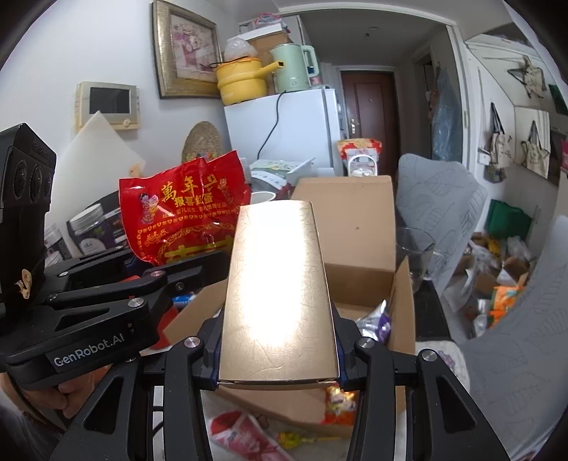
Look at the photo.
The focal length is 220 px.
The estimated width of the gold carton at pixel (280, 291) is 4.3 cm.
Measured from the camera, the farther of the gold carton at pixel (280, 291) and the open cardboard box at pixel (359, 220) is the open cardboard box.
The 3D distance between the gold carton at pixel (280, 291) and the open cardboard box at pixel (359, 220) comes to 33.1 cm.
